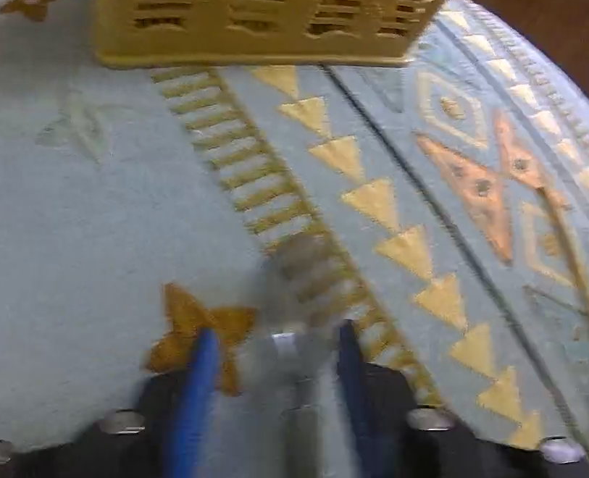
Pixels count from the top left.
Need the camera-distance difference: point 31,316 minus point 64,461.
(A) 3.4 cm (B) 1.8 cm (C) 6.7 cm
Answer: (C) 6.7 cm
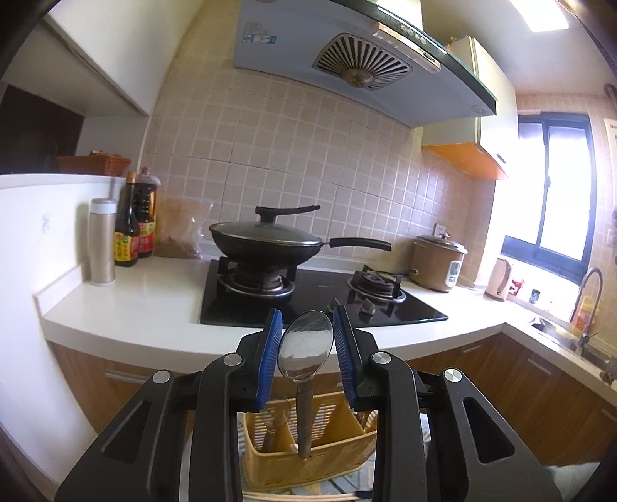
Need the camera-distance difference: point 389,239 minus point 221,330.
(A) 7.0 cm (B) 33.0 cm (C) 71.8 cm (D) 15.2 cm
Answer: (C) 71.8 cm
